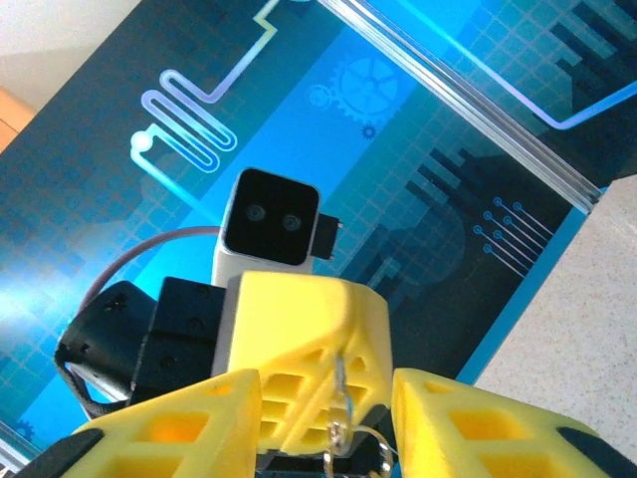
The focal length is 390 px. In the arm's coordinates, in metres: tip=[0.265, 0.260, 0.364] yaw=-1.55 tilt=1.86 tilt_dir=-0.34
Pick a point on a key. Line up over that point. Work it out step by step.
Key: pixel (338, 404)
Where the gripper would land: (325, 387)
Gap right in the picture ≈ -0.006 m (measured in the arm's xy plane; from this camera angle, the point appears right of the landing spot)
Gap up in the picture ≈ 0.016 m (measured in the arm's xy plane; from this camera angle, the point appears below the landing spot)
Picture right, in the arm's axes = (cos(yaw), sin(yaw)) = (cos(-1.55), sin(-1.55)) = (0.021, -1.000)
Picture up, in the arm's axes = (-sin(yaw), cos(yaw)) = (1.000, 0.021)
Move = gap right * picture right + gap up * picture up = -0.006 * (0.021, -1.000) + 0.016 * (1.000, 0.021) = (0.016, 0.006) m
Goal = tip + move = (0.265, 0.260) + (0.016, 0.006) = (0.281, 0.266) m
Distance to move = sqrt(0.016^2 + 0.006^2) = 0.017 m
Lined up before the move (within 0.02 m)? 0.017 < 0.02, so yes
